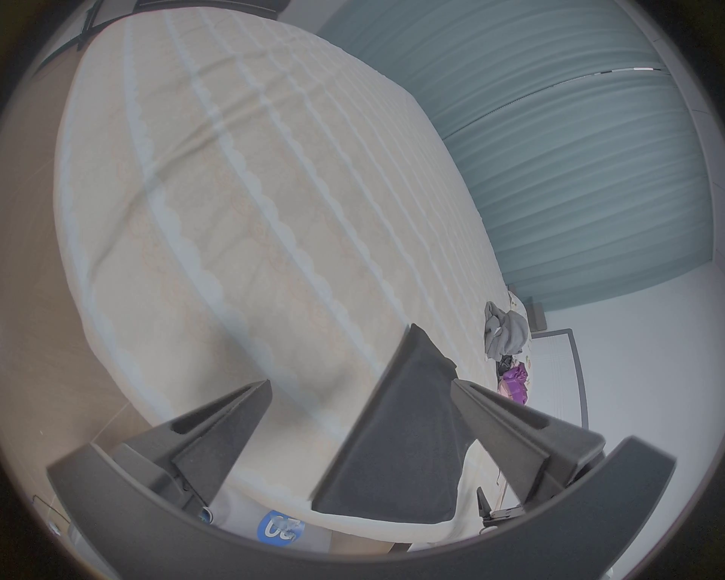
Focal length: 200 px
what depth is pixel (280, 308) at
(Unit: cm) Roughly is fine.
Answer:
It's 14cm away.
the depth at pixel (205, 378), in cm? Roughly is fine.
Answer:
I'd say 10cm.
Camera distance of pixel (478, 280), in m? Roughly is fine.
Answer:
I'd estimate 0.60m.
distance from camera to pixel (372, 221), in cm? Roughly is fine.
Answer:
Estimated at 25cm.
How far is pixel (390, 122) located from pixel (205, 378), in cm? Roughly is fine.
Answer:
Roughly 60cm.
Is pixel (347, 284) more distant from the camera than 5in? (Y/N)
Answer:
Y
